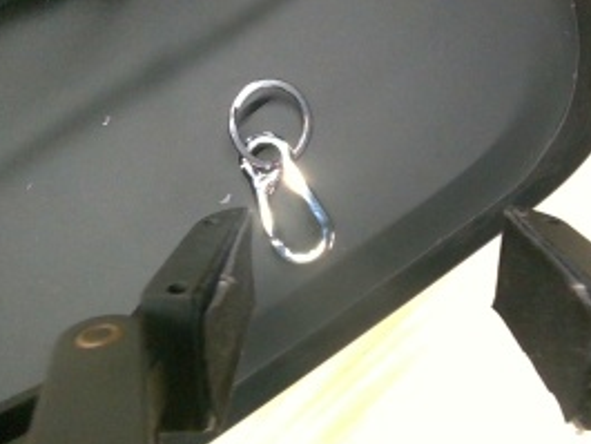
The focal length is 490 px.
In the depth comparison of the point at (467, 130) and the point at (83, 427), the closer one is the point at (83, 427).
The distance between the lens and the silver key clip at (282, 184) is 174 mm.
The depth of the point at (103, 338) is 70 mm.
